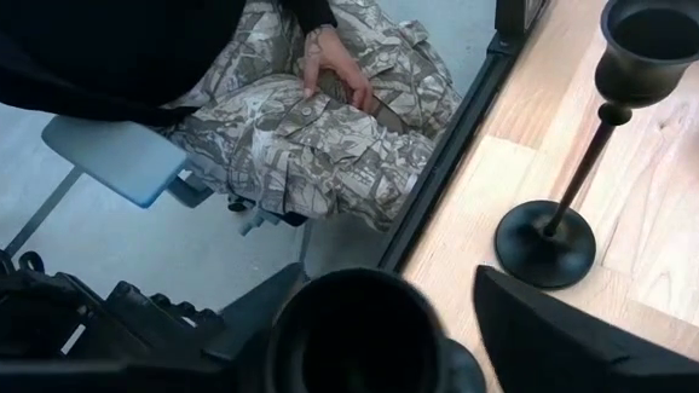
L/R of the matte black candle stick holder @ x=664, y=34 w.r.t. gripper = right
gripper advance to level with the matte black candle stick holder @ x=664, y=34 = 33 mm
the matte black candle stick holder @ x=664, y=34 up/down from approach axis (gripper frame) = up: 65 mm
